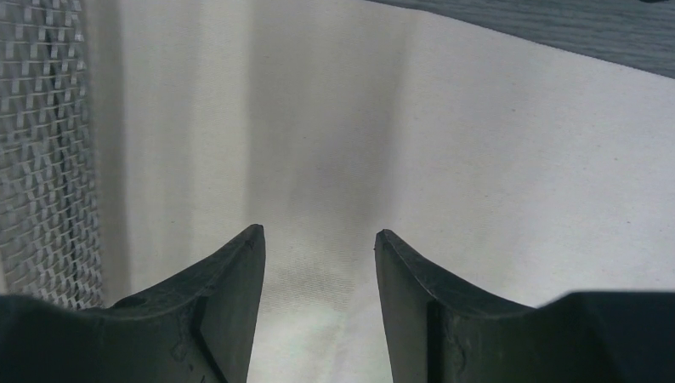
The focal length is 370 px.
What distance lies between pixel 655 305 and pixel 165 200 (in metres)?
0.175

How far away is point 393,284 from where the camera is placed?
4.34 inches

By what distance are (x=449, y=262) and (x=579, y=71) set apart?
0.101m

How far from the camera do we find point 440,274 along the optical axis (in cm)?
9.5

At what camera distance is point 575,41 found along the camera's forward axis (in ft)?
0.495

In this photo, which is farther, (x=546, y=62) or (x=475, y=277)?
(x=475, y=277)

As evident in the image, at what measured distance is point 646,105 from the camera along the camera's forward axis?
160 millimetres

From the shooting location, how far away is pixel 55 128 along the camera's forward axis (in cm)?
14.1

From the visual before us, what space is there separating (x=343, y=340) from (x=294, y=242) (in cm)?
6.5

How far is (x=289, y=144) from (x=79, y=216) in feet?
0.330

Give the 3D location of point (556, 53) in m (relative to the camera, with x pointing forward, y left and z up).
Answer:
(0.152, -0.090, 0.057)

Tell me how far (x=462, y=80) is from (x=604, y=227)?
0.337 ft

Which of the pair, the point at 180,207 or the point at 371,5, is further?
the point at 180,207

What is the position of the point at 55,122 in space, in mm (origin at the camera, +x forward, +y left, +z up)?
(140, 111, 27)

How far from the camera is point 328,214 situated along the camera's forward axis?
17.4 cm

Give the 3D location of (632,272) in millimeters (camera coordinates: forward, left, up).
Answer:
(188, -149, -41)

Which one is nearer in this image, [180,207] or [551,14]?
[551,14]

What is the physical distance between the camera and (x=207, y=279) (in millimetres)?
89

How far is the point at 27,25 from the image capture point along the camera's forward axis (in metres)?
0.125

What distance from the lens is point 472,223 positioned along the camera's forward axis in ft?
0.582

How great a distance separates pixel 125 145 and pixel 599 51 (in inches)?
8.09
